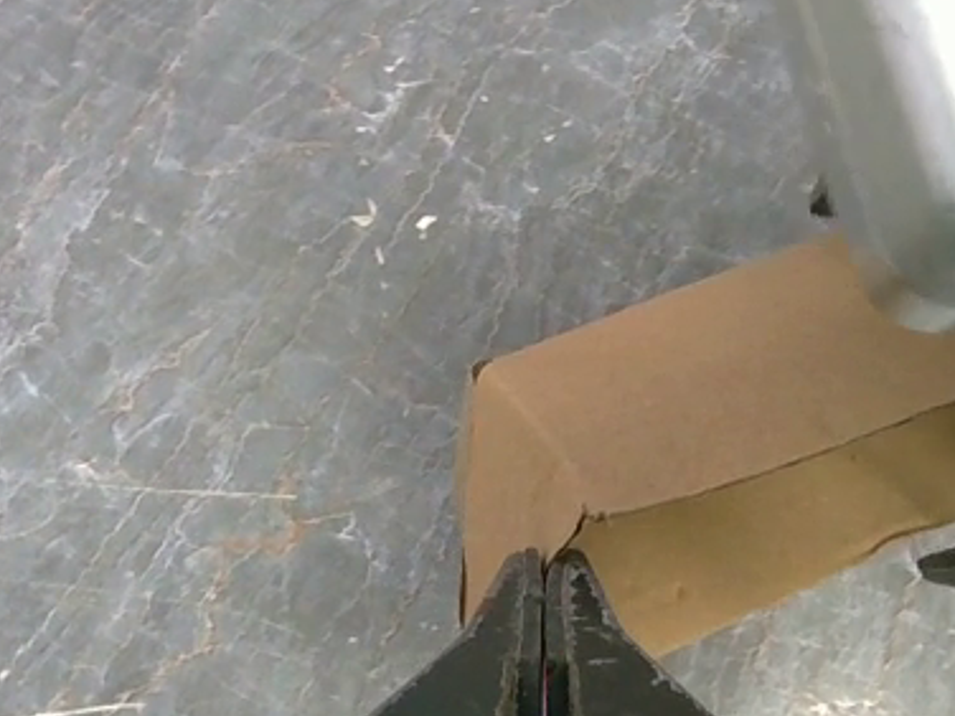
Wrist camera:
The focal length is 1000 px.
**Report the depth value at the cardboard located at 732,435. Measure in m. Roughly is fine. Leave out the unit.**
0.16

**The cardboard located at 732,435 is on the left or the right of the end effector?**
right

